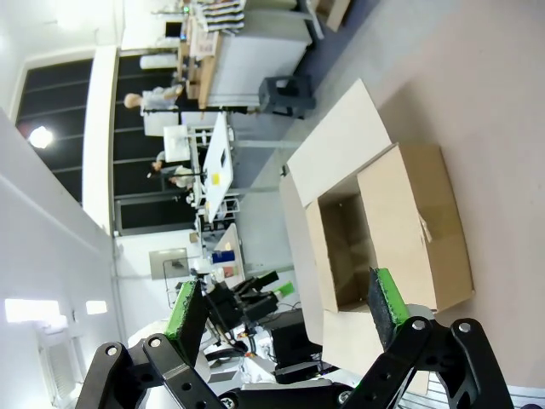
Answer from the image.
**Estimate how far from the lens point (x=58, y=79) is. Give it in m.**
4.570

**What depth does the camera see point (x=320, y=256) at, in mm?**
695

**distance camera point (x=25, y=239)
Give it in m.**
2.017

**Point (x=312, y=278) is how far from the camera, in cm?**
97.4

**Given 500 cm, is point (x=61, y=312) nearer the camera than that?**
yep

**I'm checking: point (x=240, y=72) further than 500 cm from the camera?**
nope

